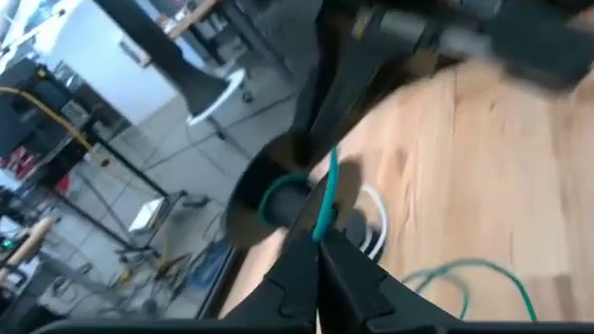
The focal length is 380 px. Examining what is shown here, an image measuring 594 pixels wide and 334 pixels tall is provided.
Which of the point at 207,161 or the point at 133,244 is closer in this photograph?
the point at 133,244

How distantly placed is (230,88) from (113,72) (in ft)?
13.351

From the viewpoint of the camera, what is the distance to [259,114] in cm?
339.1

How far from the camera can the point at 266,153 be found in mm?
175

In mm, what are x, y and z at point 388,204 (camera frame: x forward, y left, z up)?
(402, -96, -40)

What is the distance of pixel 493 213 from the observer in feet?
1.034

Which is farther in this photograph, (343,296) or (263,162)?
(263,162)

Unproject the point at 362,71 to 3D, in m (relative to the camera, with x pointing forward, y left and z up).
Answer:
(0.169, -0.029, 0.042)

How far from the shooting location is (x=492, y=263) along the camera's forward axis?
0.937ft

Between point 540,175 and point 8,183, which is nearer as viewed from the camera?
point 540,175

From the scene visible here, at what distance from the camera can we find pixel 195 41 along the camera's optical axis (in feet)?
11.656

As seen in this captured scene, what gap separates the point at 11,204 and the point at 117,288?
919 mm

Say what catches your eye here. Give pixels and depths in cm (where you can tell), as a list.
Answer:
- spool (280, 197): 17.7 cm
- teal cord (324, 204)

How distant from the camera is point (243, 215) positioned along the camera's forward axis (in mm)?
173

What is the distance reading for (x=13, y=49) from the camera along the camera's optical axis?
4456mm

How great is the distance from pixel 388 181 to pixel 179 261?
86.53 inches

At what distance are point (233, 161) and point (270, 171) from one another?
2.829 metres

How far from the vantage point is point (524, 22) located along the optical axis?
12.8cm
